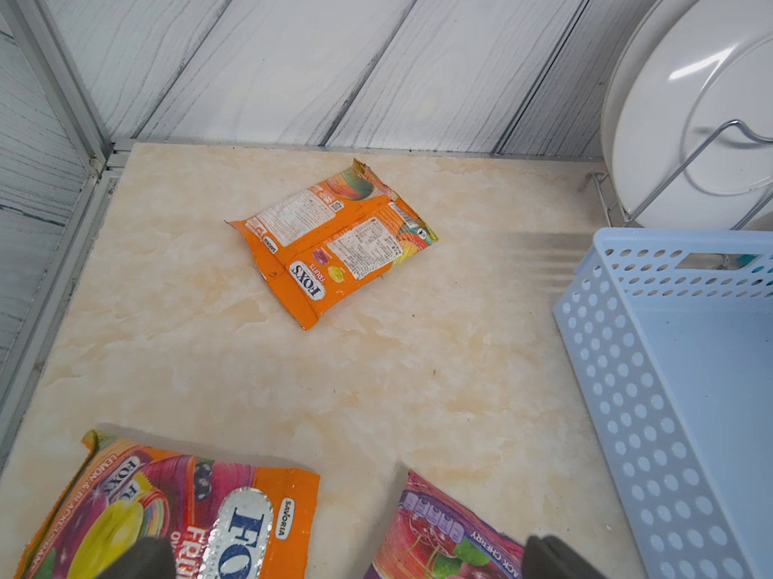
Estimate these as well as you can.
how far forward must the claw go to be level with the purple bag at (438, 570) 3.2 in.
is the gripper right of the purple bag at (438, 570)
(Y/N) N.
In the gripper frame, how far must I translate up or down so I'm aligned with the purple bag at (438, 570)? 5.4 in down.
